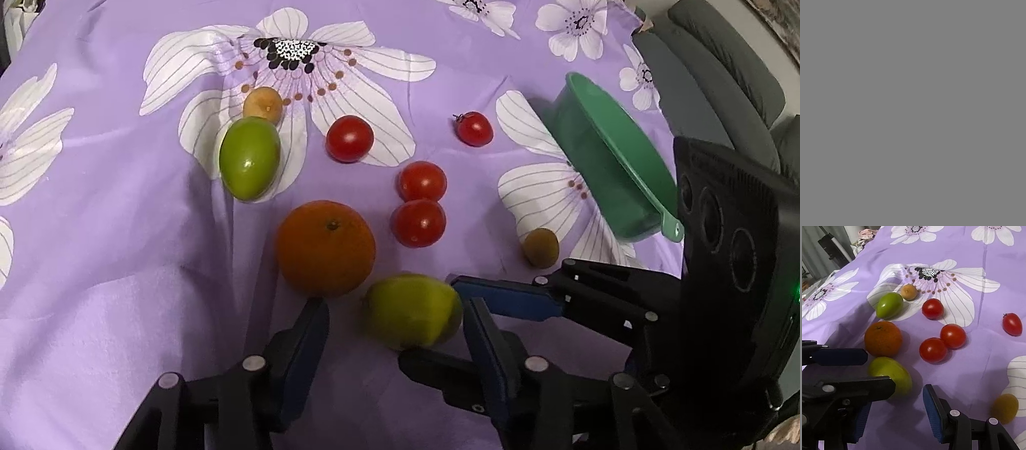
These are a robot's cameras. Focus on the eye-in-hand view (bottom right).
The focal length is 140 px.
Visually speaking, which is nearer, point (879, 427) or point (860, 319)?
point (879, 427)

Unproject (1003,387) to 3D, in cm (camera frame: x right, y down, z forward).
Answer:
(9.6, 4.8, 11.2)

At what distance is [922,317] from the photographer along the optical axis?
19.0 centimetres

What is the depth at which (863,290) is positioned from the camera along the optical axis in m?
0.27

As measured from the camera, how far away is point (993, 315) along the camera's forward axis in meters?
0.17

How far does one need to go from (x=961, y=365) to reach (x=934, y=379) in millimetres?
33

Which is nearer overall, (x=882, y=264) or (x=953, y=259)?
(x=953, y=259)

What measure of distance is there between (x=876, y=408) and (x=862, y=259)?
50.4cm

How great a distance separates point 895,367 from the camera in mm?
115

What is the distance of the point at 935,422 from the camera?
0.07 m

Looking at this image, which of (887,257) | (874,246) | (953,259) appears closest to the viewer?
(953,259)

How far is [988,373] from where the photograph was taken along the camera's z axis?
126 millimetres

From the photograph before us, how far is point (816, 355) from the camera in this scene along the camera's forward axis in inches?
4.07

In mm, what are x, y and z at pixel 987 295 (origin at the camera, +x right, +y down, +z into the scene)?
(115, -67, 181)

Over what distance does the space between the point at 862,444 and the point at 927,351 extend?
0.11 metres

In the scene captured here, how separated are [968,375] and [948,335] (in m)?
0.05

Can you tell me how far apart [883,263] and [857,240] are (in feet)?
1.60

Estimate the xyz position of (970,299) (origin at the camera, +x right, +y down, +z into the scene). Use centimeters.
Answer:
(8.9, -6.1, 19.3)

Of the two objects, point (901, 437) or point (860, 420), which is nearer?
point (860, 420)

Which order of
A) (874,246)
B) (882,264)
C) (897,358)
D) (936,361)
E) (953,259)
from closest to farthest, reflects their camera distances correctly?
(936,361)
(897,358)
(953,259)
(882,264)
(874,246)

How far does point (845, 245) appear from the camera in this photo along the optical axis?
41.17 inches

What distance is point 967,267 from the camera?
269mm

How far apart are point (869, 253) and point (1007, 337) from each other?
53.4 centimetres
